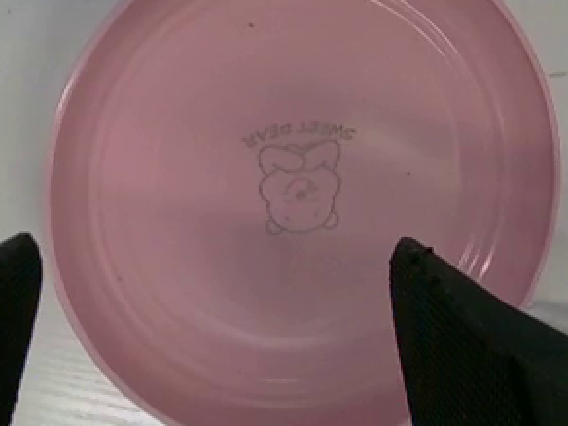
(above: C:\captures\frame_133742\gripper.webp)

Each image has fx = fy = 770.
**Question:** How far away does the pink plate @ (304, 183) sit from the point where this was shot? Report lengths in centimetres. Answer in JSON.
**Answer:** {"result_cm": 30.0}

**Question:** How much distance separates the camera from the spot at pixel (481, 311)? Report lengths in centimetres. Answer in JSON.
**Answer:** {"result_cm": 10.8}

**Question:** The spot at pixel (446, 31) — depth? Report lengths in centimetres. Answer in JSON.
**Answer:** {"result_cm": 30.0}

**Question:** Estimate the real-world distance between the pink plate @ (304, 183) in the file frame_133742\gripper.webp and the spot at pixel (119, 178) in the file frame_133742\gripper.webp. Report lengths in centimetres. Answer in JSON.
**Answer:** {"result_cm": 7.2}

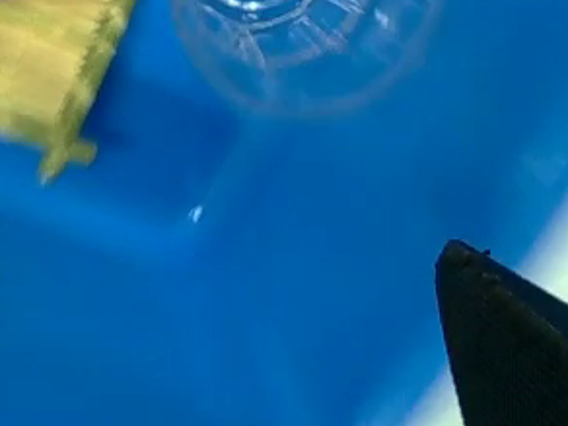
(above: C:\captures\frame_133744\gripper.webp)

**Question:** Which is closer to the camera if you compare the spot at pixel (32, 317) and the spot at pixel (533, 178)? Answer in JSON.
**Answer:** {"result": "spot at pixel (533, 178)"}

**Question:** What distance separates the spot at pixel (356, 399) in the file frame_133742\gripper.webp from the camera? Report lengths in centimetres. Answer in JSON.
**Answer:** {"result_cm": 31.8}

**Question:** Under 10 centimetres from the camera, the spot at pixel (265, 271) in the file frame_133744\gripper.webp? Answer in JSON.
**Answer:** {"result": false}

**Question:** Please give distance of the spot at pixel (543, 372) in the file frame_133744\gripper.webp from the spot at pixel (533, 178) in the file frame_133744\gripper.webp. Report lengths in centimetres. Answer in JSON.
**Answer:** {"result_cm": 11.4}

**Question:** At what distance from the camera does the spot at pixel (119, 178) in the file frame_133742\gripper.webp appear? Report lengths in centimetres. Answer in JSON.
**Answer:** {"result_cm": 27.8}

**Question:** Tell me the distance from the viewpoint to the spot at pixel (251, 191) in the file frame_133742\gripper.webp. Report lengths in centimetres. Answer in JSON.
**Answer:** {"result_cm": 29.4}

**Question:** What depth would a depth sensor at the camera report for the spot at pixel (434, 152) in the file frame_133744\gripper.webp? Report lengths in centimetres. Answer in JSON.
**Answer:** {"result_cm": 23.9}

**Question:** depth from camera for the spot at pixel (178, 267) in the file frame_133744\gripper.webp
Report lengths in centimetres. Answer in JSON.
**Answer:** {"result_cm": 33.0}

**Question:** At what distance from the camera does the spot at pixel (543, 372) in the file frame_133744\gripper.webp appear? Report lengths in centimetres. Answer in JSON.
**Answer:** {"result_cm": 10.0}

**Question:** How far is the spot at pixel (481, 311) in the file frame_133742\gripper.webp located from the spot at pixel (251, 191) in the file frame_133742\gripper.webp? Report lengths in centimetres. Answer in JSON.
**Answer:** {"result_cm": 19.1}

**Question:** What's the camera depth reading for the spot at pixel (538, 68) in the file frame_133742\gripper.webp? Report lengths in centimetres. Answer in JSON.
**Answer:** {"result_cm": 29.5}

